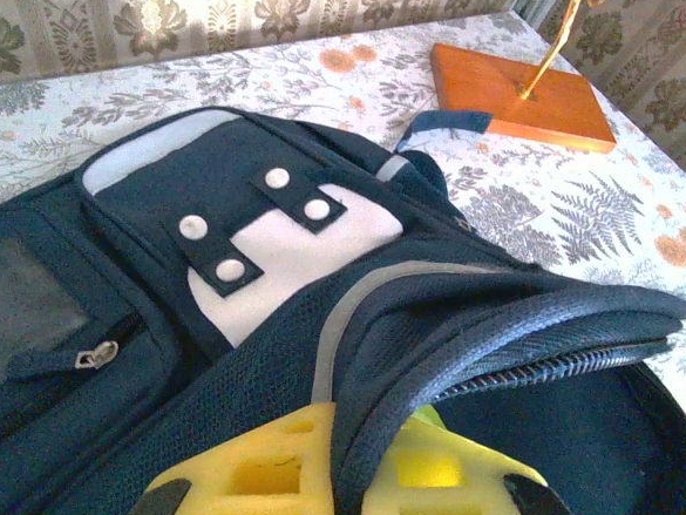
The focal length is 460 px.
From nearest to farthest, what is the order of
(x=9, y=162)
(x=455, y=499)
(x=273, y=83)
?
(x=455, y=499) < (x=9, y=162) < (x=273, y=83)

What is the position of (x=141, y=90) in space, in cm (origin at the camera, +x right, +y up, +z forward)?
(-18.3, 15.1, 41.0)

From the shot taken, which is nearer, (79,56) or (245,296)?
(245,296)

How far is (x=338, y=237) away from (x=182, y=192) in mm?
107

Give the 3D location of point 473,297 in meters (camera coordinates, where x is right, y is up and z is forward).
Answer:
(0.030, -0.009, 0.106)

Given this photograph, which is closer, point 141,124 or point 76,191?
point 76,191

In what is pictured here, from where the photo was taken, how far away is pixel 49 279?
0.273m

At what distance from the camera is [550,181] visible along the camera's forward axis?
1.596ft

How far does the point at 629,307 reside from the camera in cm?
8.8

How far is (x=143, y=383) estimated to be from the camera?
0.786 feet

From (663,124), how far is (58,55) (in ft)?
2.377

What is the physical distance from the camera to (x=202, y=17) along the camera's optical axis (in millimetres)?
451

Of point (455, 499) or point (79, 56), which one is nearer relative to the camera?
point (455, 499)

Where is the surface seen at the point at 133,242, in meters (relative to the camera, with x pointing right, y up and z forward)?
(-0.132, 0.010, 0.285)

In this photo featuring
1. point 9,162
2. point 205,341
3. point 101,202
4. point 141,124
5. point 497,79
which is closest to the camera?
point 205,341

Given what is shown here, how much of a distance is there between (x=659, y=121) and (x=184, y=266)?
660 mm

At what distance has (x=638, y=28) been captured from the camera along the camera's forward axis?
0.608 metres

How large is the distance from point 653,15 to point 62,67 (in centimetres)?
69.5

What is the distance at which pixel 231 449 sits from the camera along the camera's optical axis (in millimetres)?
72

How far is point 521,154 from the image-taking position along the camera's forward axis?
49.8 cm

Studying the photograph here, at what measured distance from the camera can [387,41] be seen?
54.8 centimetres

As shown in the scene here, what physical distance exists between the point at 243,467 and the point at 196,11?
0.480 m

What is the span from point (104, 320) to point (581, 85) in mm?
594
